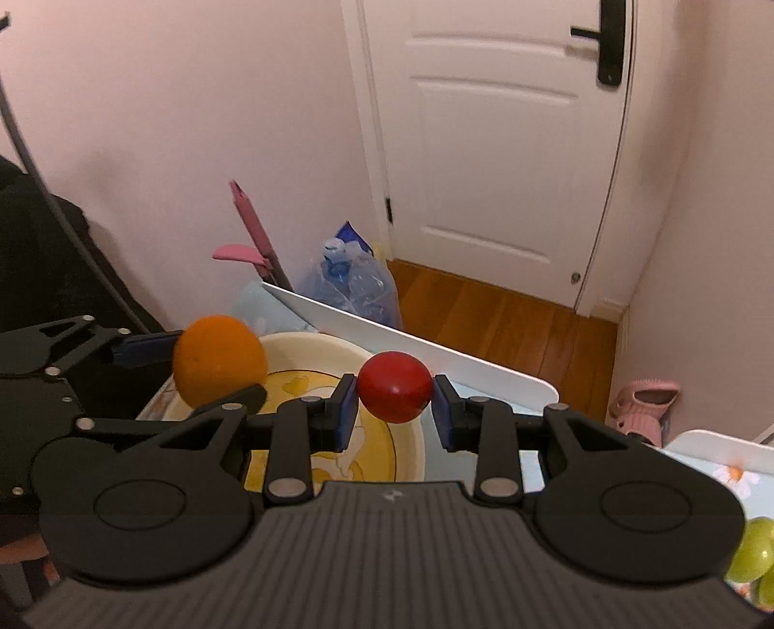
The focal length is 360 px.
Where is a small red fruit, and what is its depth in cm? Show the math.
Location: (393, 383)
Endpoints: (365, 362), (423, 409)
Apparent size = sqrt((423 - 365)^2 + (409 - 362)^2) = 75 px
Real size: about 2.8 cm
Depth = focal length * real size / apparent size = 360 * 2.8 / 75 = 13.4 cm
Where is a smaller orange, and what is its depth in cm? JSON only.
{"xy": [218, 357], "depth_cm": 17.3}
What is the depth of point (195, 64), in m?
0.551
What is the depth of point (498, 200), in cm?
110.1
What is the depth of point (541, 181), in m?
0.976
